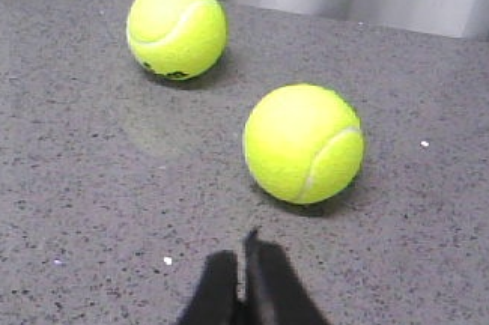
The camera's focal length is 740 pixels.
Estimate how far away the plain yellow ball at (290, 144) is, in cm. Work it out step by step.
Real size ≈ 6.5 cm
Edge pixels: (244, 144), (363, 144)
Apparent size = 363 − 244 = 119 px
Distance from the camera = focal length × real size ÷ apparent size = 740 × 6.5 ÷ 119 = 40.4 cm
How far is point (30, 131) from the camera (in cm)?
44.2
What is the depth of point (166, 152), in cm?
44.4
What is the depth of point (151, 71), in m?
0.517
